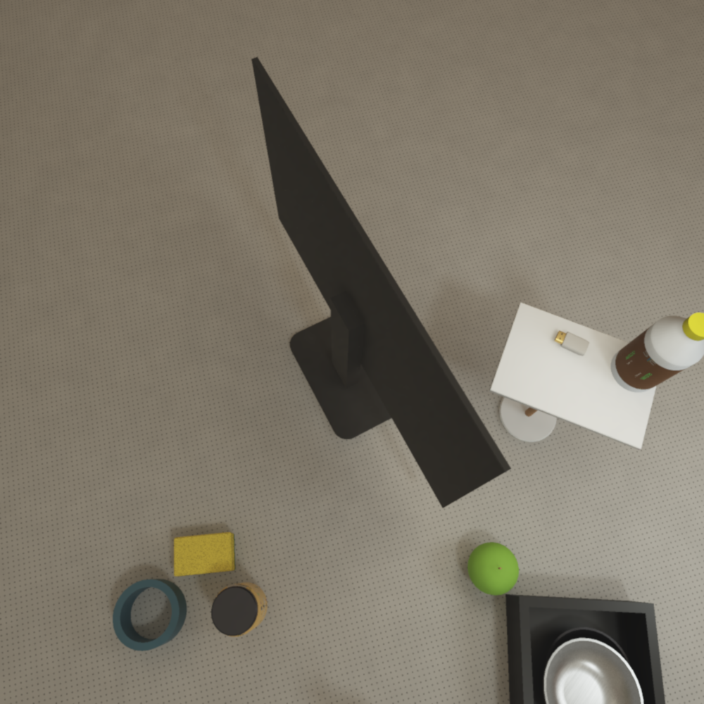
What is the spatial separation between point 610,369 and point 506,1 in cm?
102.6

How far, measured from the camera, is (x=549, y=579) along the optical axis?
3.118ft

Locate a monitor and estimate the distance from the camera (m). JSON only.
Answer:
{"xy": [368, 324], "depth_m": 0.787}

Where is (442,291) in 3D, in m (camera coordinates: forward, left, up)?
(1.125, -0.173, 0.115)

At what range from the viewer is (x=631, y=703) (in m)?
0.85

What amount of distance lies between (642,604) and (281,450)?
23.78 inches

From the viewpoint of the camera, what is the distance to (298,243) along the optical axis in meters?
0.99

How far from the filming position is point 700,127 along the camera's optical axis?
127.5cm

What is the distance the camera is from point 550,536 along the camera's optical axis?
974mm

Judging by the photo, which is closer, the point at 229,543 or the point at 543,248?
the point at 229,543

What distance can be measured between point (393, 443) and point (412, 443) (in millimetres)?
149

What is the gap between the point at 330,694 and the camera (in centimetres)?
88.8

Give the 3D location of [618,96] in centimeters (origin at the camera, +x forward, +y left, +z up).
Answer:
(130.0, -58.8, 56.5)

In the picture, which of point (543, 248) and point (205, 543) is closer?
point (205, 543)

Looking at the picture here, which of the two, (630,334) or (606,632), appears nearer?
(606,632)

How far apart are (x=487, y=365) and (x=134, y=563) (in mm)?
687

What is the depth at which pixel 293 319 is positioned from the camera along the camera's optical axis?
1.10 m

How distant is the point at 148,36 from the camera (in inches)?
52.37
